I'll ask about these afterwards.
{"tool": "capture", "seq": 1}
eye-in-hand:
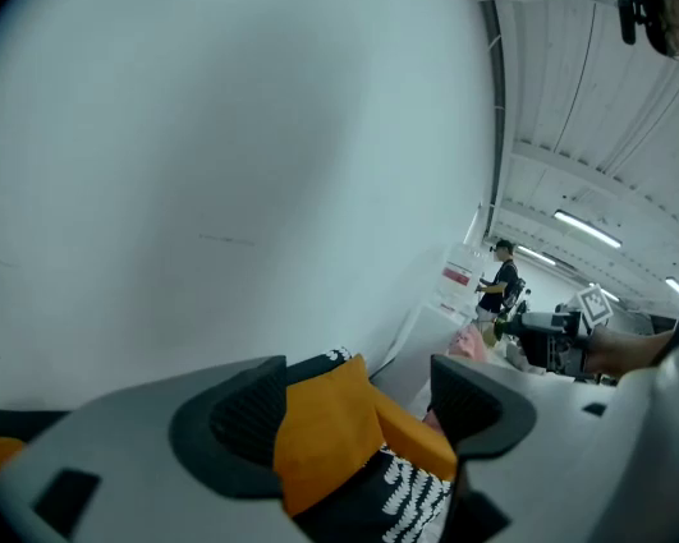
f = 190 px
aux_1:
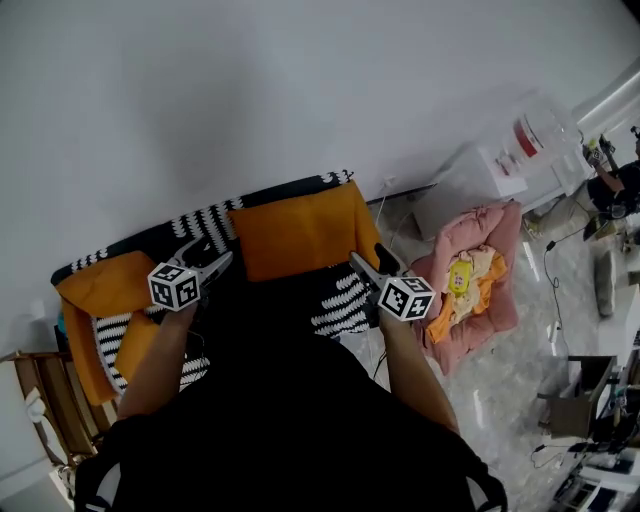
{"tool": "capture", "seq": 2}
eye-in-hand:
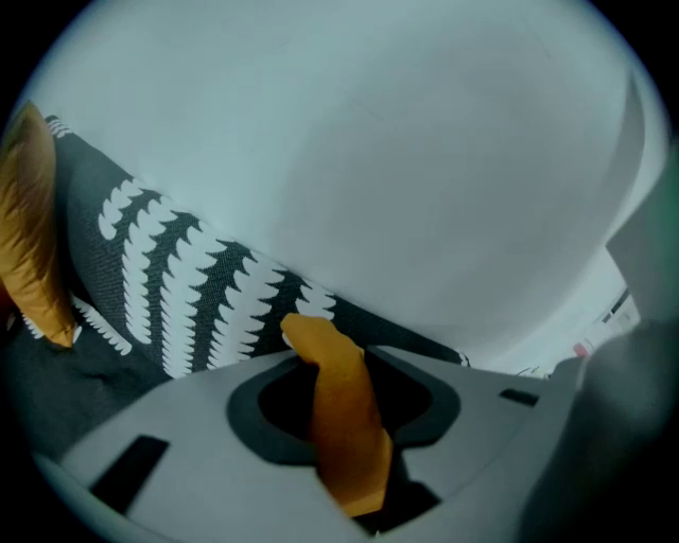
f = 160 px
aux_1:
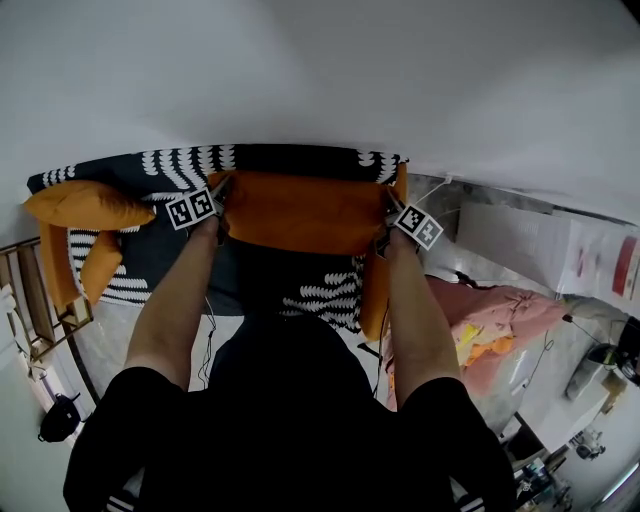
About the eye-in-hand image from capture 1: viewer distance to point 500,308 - 171.5 cm
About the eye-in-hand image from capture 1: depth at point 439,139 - 63.4 cm
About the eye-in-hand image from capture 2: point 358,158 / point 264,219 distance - 9.7 cm
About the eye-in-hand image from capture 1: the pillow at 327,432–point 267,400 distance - 53.7 cm
